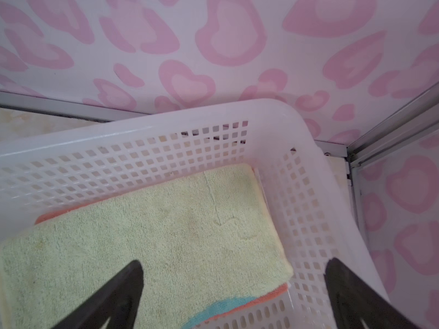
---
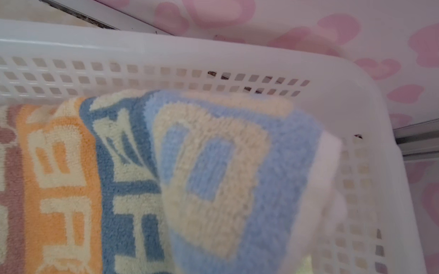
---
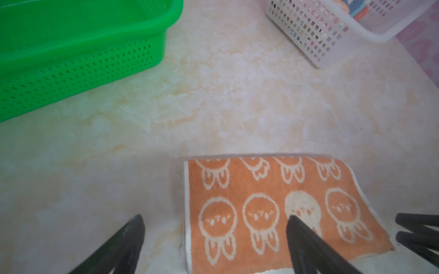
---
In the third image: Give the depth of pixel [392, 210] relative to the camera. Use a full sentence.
The scene depth at pixel [392, 210] is 10.2 inches.
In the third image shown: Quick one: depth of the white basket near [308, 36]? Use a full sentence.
The white basket near [308, 36] appears at a camera distance of 12.1 inches.
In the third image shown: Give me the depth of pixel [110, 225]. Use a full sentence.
The depth of pixel [110, 225] is 7.4 inches.
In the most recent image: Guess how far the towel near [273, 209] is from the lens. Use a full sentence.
The range from the camera to the towel near [273, 209] is 8.3 inches.
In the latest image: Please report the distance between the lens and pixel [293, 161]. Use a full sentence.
Pixel [293, 161] sits 9.2 inches from the camera.
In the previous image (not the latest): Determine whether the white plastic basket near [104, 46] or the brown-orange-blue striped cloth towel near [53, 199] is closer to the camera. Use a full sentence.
Depth-wise, of the white plastic basket near [104, 46] and the brown-orange-blue striped cloth towel near [53, 199], the nearer is the white plastic basket.
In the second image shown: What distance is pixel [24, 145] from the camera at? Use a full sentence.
The range from the camera to pixel [24, 145] is 5.9 inches.
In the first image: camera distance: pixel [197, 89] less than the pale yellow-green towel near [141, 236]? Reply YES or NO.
NO
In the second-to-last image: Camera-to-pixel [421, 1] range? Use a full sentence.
From the lens, pixel [421, 1] is about 6.6 inches away.
